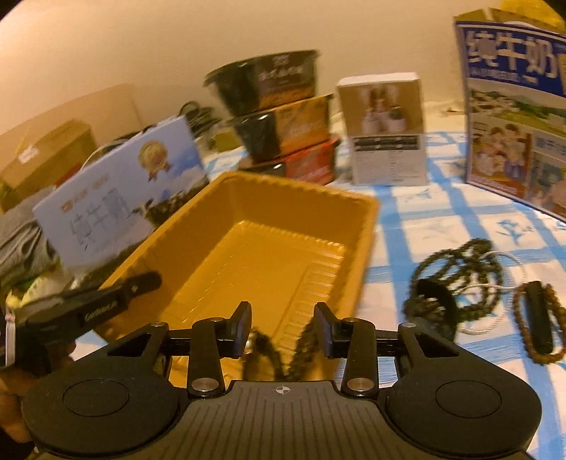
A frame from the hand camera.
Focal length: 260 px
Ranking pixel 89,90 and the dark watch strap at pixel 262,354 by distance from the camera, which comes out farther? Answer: Pixel 89,90
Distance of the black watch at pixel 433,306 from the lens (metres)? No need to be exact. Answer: About 0.21 metres
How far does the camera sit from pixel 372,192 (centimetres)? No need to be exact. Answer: About 42 centimetres
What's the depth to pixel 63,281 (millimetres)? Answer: About 346 millimetres
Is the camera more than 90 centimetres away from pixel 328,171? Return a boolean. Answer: False
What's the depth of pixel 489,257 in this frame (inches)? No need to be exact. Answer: About 9 inches
